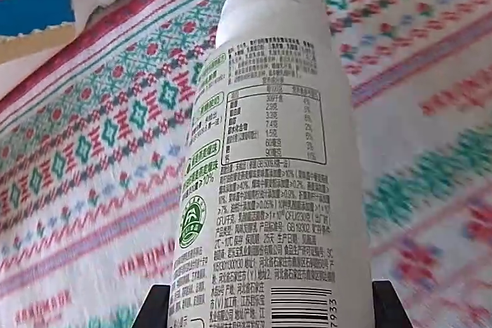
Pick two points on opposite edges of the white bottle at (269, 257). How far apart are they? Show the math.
Real size ≈ 4.6 cm
Opposite edges: (177, 249), (369, 267)
Size in the image = √((369 − 177)² + (267 − 249)²) = 193 px
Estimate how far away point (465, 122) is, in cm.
15.2
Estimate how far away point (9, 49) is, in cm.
19.6
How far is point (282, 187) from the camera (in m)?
0.101
